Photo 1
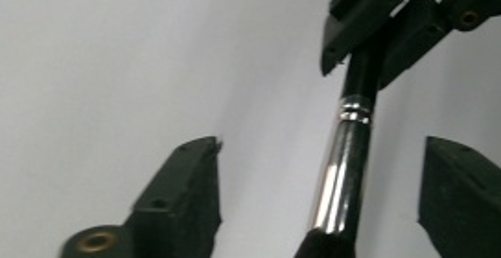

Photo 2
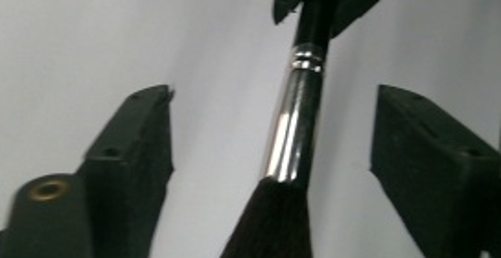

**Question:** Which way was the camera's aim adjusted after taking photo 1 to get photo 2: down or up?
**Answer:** down

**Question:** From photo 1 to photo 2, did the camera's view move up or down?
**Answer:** down

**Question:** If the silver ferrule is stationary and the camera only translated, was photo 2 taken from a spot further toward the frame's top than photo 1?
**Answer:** no

